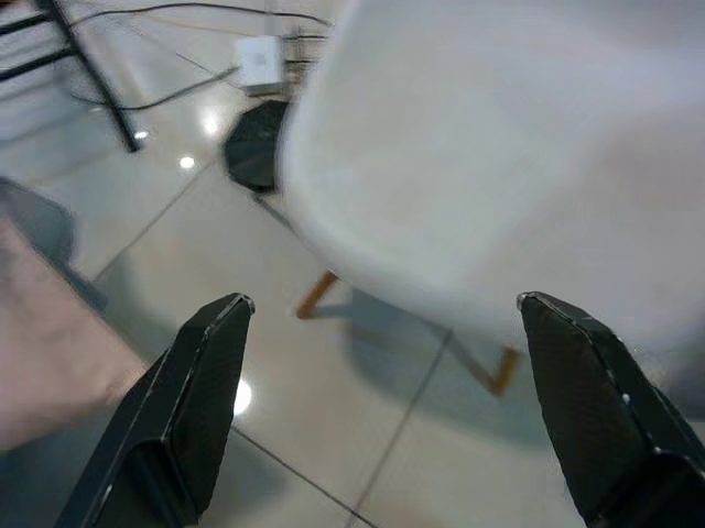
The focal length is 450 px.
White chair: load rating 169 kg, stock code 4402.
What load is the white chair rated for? The white chair is rated for 169 kg.
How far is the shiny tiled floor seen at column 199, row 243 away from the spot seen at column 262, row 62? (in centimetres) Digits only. 53.6
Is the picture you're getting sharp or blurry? It's rather blurry, with the floor and the objects on it looking soft, while your gripper's fingers are clearer.
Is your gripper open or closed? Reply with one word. Open
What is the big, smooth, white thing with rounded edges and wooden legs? A white chair
